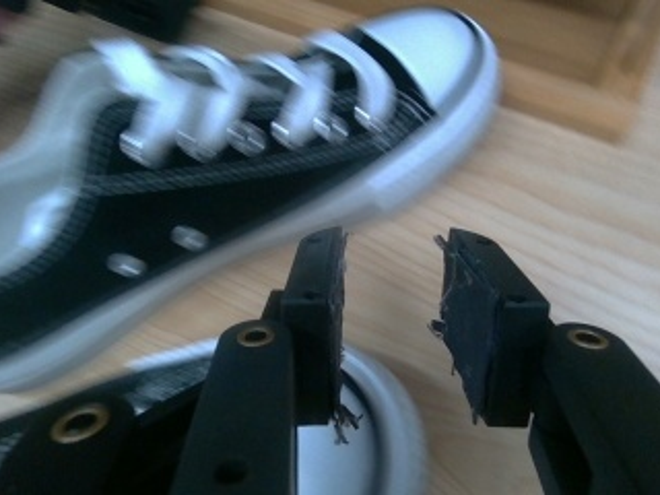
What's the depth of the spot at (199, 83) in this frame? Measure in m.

0.145

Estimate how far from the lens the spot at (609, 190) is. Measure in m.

0.190

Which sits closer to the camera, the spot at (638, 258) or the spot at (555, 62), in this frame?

spot at (638, 258)

